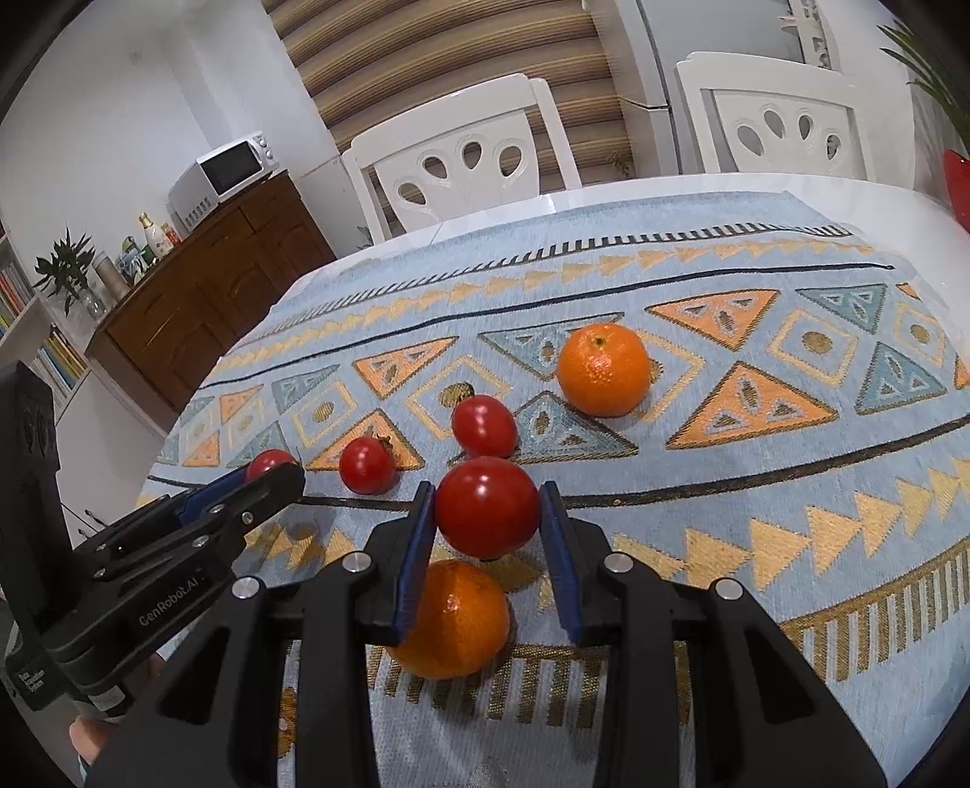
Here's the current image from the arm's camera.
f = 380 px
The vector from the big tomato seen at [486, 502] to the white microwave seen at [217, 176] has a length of 1688 mm.
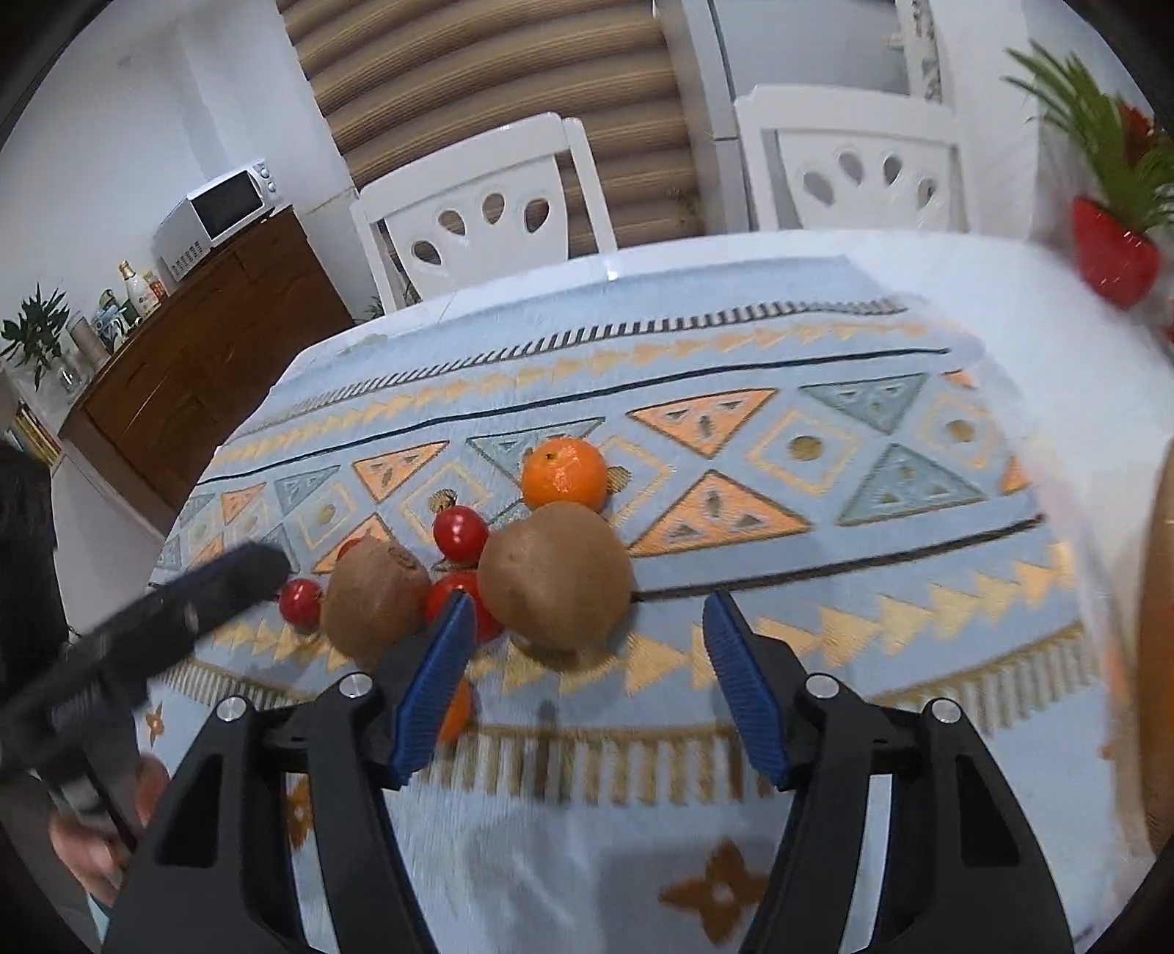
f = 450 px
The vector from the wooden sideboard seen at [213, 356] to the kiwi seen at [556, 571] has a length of 1453 mm.
